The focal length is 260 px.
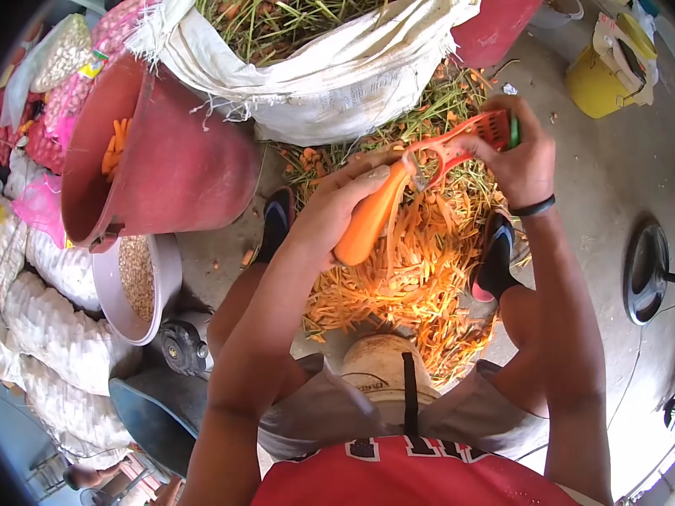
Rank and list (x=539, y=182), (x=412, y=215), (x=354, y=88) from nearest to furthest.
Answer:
(x=539, y=182) → (x=354, y=88) → (x=412, y=215)

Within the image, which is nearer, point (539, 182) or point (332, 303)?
point (539, 182)

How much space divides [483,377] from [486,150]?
1.104 feet

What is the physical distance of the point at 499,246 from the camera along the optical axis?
0.61m

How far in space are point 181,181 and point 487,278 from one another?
0.81m

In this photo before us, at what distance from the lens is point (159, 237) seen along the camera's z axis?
2.351 feet

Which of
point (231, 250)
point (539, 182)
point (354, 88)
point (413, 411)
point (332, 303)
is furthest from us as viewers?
point (231, 250)

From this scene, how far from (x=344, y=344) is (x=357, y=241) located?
0.61 metres

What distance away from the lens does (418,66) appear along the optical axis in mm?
331

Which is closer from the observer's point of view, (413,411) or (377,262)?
(413,411)

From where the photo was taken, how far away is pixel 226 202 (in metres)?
0.69

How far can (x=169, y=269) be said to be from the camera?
753 mm

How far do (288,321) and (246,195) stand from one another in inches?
23.85

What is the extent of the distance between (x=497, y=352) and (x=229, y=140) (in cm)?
102.7

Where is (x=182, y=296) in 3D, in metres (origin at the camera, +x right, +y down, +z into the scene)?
(-0.584, 0.155, 0.841)

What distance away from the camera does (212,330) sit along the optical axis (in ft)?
1.09

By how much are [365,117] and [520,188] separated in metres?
0.34

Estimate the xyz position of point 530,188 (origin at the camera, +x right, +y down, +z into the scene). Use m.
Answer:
(0.178, -0.063, 0.189)

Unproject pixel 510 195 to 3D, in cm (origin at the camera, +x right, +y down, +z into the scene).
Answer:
(16.7, -5.8, 20.9)

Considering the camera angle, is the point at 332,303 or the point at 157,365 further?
the point at 157,365

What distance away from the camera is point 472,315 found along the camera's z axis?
0.70m

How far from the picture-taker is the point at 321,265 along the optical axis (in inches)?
10.36

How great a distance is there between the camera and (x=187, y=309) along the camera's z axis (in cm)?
80.0
